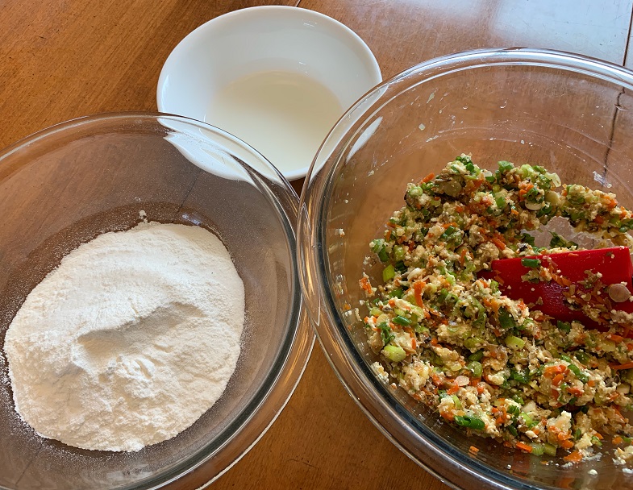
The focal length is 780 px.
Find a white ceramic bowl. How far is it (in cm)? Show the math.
Position in the image: (269, 80)
Edges: (160, 78), (381, 80)
Size in pixels = sqrt((381 - 160)^2 + (80 - 78)^2) = 221 px
Real size ≈ 16.0 cm
Distance from the camera = focal length * real size / size in pixels = 780 * 16.0 / 221 = 56.5 cm
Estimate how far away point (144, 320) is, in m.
0.473
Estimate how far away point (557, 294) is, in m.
0.482
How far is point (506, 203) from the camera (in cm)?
48.6
